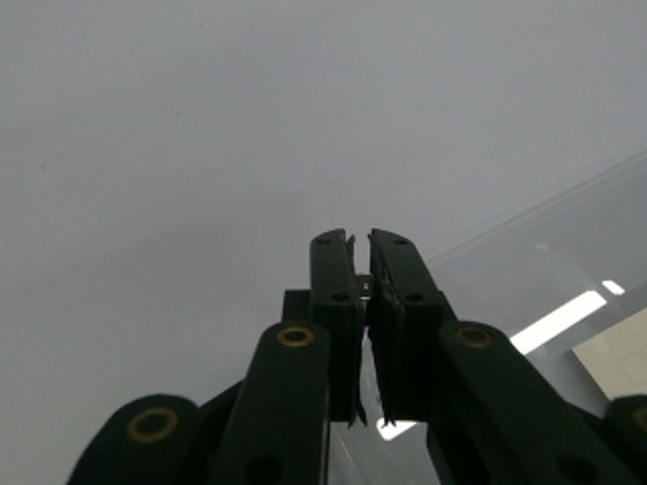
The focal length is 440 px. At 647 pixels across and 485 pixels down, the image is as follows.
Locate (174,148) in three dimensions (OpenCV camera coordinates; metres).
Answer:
(-0.058, -0.037, 0.170)

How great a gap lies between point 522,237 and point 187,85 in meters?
0.15

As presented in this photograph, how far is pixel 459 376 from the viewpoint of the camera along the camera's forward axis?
0.06 metres

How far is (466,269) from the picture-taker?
0.16 meters

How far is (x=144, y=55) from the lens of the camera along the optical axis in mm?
185

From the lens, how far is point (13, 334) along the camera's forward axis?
0.460 ft

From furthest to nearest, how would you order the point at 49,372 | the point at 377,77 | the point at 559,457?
the point at 377,77
the point at 49,372
the point at 559,457

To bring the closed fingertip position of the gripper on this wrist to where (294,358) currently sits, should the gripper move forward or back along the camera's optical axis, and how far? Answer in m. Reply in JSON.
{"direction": "back", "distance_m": 0.047}

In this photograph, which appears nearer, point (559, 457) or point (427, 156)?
point (559, 457)

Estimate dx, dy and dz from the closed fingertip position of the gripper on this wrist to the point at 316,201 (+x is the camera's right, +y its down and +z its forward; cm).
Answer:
(-1.0, -2.2, 5.4)

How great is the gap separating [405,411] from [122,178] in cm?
13.5

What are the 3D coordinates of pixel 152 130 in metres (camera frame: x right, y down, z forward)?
(-0.068, -0.045, 0.172)

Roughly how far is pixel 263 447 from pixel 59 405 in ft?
0.38

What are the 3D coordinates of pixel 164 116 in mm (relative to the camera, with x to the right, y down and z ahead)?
(-64, -51, 175)

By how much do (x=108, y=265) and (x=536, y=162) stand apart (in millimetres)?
171

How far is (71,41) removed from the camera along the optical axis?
0.603 feet

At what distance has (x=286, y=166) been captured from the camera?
0.561ft

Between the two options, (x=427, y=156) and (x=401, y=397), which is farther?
(x=427, y=156)

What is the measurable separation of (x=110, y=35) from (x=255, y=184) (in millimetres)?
98

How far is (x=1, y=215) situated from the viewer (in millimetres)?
154

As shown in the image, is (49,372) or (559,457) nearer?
(559,457)

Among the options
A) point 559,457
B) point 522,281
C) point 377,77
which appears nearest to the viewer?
point 559,457

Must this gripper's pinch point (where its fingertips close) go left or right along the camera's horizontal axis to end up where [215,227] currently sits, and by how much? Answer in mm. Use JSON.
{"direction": "left", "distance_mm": 47}

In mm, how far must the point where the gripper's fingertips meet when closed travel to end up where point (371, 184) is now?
66

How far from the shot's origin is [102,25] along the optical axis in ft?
0.62

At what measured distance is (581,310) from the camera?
0.16 metres
